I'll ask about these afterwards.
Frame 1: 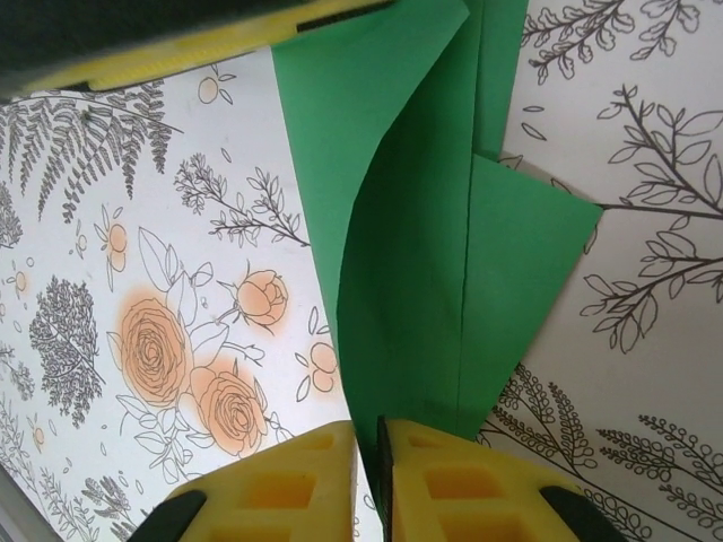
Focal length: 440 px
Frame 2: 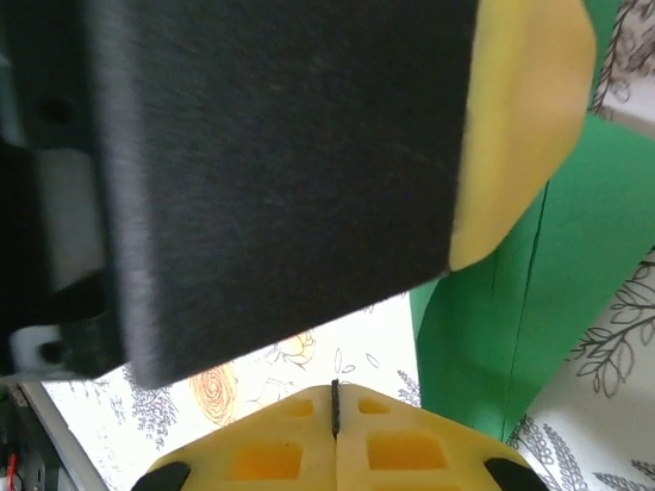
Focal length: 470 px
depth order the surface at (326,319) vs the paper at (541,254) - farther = paper at (541,254)
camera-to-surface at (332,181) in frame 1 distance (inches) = 4.1
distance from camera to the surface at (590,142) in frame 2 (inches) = 3.5
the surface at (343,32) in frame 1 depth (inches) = 3.8
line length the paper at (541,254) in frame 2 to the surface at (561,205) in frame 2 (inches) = 0.4
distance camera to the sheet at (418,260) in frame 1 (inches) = 3.8
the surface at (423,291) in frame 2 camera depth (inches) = 4.5
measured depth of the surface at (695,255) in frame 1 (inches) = 3.0
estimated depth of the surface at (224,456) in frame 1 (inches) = 5.5
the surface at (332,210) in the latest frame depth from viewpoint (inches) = 1.7
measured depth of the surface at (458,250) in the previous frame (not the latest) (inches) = 3.7
